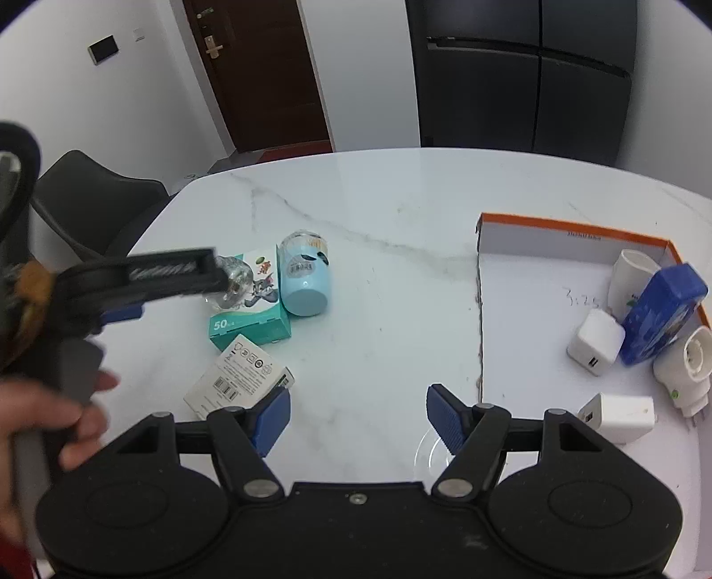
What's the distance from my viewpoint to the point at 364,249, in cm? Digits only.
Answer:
34.6
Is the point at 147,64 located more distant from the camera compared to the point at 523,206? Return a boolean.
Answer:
True
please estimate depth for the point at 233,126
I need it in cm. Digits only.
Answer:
204.0
